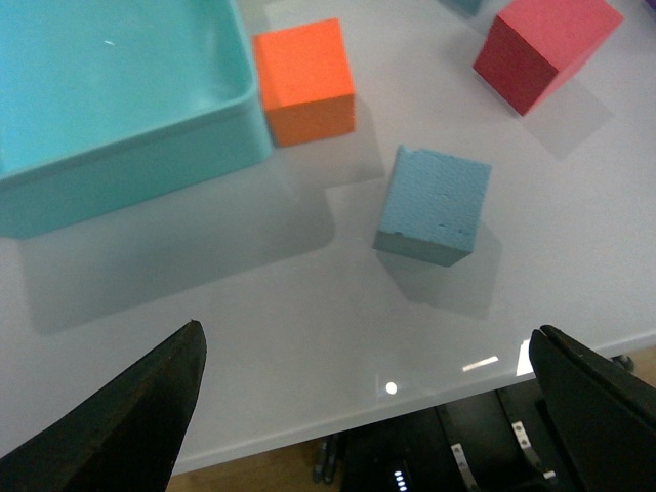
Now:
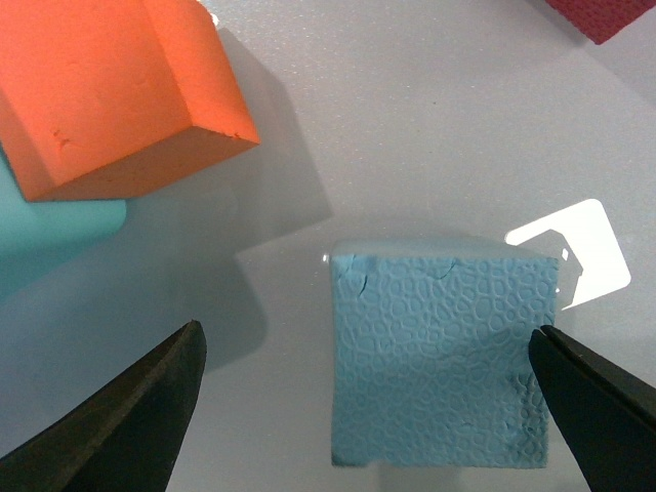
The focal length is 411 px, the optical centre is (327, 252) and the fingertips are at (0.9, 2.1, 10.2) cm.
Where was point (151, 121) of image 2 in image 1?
[334, 88]
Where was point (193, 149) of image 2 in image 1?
[337, 112]
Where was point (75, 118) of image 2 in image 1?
[299, 82]
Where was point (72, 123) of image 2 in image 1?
[297, 83]
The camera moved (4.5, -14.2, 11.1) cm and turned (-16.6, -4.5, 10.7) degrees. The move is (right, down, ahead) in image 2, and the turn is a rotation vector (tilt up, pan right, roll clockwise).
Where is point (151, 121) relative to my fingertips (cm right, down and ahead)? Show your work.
Match in image 1: (334, 88)
Lens distortion: small
Without the rotation = (334, 88) rotated by (16.6, 4.5, -10.7) degrees = (322, -74)
Parallax in y = -74 − 121 = -195 px
Pixels from centre = -74 − 252 = -326 px
Depth = (focal length × move down − pixels from centre × move ahead) / parallax = (411 × (-14.2) − (-326) × 11.1) / (-195) = (-5836.2 − (-3618.6)) / (-195) = -2217.6 / (-195) = 11.4 cm
Right of the camera = (x − centre x) × depth / focal length = (151 − 327) × 11.4 / 411 = -4.9 cm
Down from the camera = (y − centre y) × depth / focal length = (121 − 252) × 11.4 / 411 = -3.6 cm
Offset = (right, down, depth) − fingertips = (-4.9, -3.6, 11.4) − (0.9, 2.1, 10.2) = (-5.8, -5.7, 1.2) cm
Would closing now pinch that exact spot? no
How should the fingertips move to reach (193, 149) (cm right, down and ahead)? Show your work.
Match in image 1: (337, 112)
Lens distortion: small
Without the rotation = (337, 112) rotated by (16.6, 4.5, -10.7) degrees = (331, -43)
Parallax in y = -43 − 149 = -192 px
Pixels from centre = -43 − 252 = -295 px
Depth = (focal length × move down − pixels from centre × move ahead) / parallax = (411 × (-14.2) − (-295) × 11.1) / (-192) = (-5836.2 − (-3274.5)) / (-192) = -2561.7 / (-192) = 13.3 cm
Right of the camera = (x − centre x) × depth / focal length = (193 − 327) × 13.3 / 411 = -4.3 cm
Down from the camera = (y − centre y) × depth / focal length = (149 − 252) × 13.3 / 411 = -3.3 cm
Offset = (right, down, depth) − fingertips = (-4.3, -3.3, 13.3) − (0.9, 2.1, 10.2) = (-5.2, -5.4, 3.1) cm
Would closing now pinch that exact spot? no
